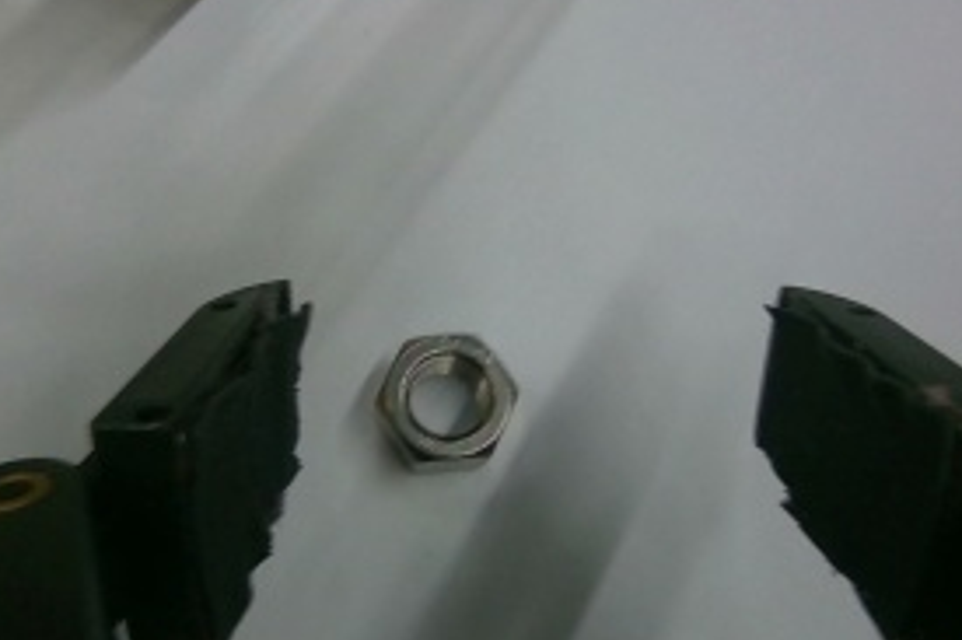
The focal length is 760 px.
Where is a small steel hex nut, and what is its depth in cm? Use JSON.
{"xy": [432, 354], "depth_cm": 12.6}
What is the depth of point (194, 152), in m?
0.15
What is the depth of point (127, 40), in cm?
15.4
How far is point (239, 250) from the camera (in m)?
0.14
